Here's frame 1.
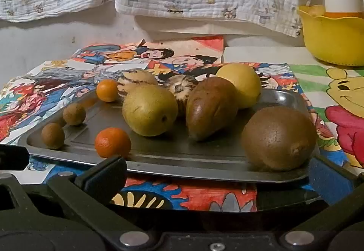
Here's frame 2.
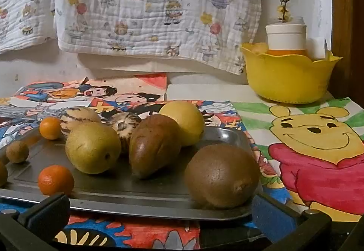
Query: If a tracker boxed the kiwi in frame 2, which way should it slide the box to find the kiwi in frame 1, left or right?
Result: right
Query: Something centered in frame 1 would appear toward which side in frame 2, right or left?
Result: left
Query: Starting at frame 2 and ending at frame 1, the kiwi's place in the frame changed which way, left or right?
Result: right
